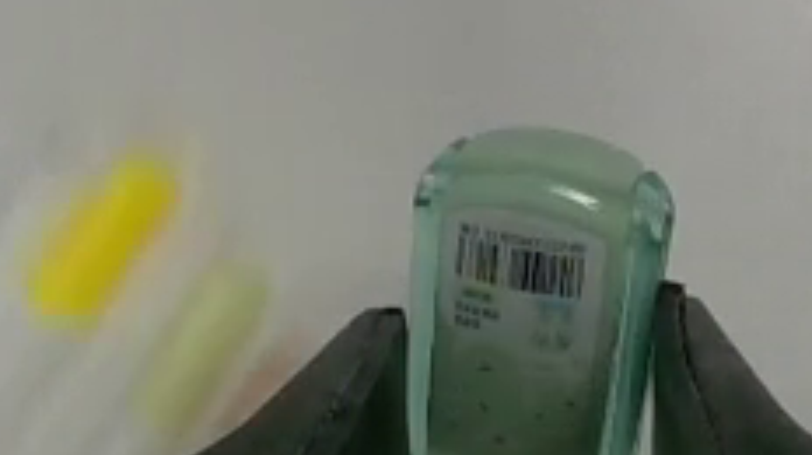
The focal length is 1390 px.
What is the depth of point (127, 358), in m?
0.250
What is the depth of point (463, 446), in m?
0.144
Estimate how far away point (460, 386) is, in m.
0.143
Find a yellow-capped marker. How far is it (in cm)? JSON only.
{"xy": [110, 225], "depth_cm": 25.1}
